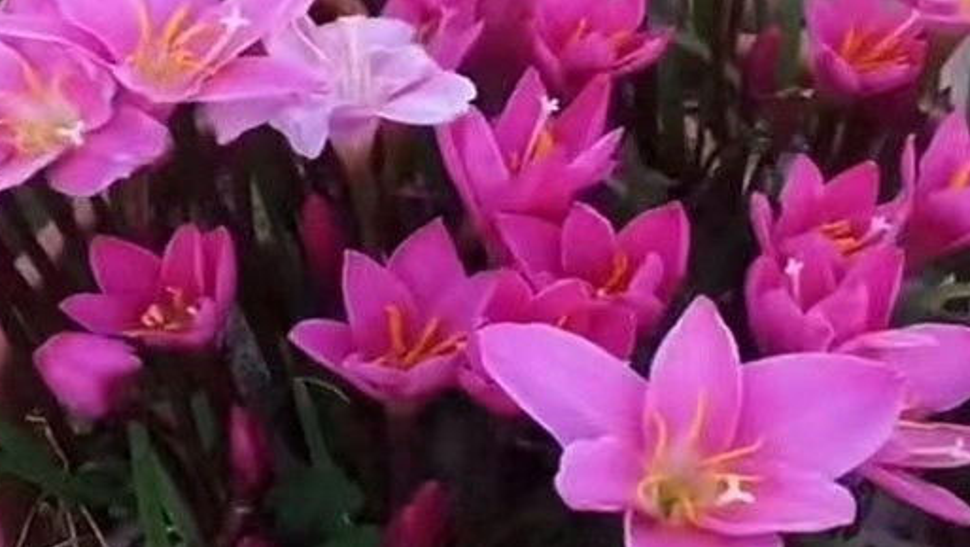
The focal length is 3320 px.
| the pink flower at (700, 445) z distance from camera | 74.1 cm. |
| estimated depth of the spot at pixel (554, 4) | 83.8 cm. |
| distance camera to the pink bud at (415, 542) | 80.6 cm. |
